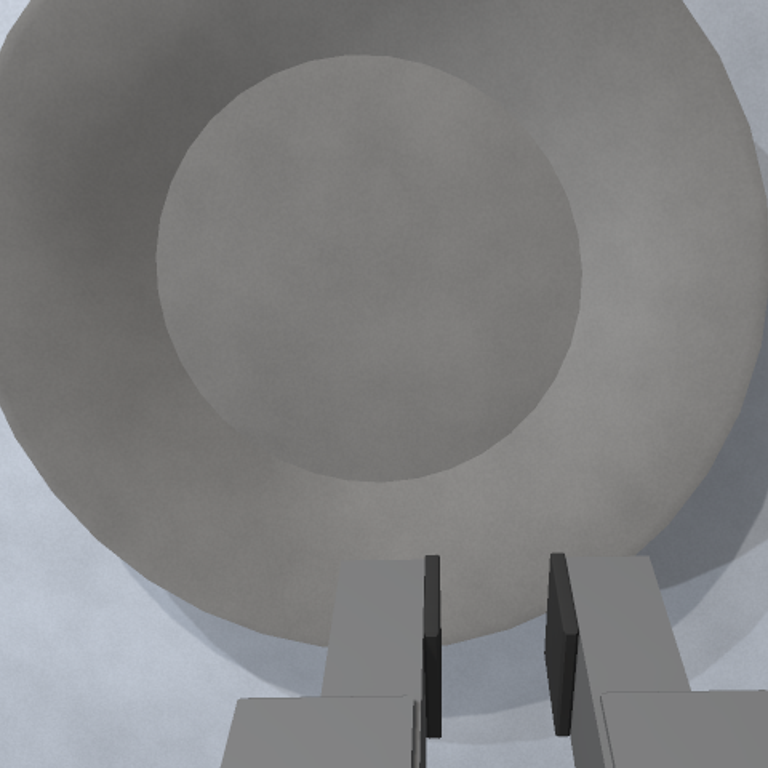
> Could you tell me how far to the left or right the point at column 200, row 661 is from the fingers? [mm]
80 millimetres to the left.
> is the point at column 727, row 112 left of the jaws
No.
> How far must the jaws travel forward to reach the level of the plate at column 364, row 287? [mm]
About 88 millimetres.
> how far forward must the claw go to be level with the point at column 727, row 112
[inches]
About 3.0 inches.
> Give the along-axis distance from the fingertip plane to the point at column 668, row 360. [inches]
About 2.8 inches.
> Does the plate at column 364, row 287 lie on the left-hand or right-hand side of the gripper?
Left.
